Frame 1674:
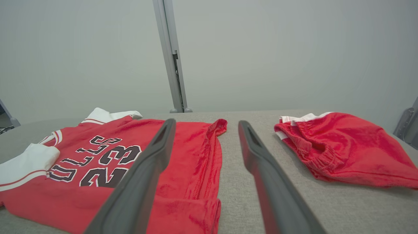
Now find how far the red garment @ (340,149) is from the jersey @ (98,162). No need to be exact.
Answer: 39 cm.
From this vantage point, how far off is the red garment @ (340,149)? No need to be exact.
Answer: 23 cm.
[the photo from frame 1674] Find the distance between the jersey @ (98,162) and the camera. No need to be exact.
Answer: 27 cm.
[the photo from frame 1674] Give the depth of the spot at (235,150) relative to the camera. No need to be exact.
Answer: 28 cm.
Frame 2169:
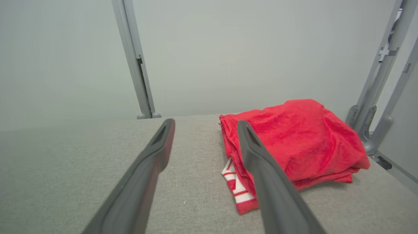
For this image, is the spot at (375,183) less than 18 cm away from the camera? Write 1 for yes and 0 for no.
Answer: 0
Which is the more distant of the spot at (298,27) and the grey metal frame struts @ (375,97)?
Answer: The grey metal frame struts @ (375,97).
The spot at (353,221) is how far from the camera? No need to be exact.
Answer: 19 cm.
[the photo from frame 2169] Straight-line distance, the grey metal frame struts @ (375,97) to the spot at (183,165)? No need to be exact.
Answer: 91 cm.
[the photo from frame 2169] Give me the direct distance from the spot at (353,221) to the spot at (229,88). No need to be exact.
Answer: 57 cm.
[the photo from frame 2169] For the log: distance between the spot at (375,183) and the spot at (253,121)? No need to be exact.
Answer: 22 cm.
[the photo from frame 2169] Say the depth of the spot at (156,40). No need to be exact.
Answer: 60 cm.
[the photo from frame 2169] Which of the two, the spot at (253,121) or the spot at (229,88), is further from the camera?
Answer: The spot at (229,88).
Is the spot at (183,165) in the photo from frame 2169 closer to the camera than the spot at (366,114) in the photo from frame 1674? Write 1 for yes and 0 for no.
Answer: 1
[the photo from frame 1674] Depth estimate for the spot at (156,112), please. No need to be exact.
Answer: 77 cm.
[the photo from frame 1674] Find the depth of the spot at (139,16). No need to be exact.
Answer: 58 cm.
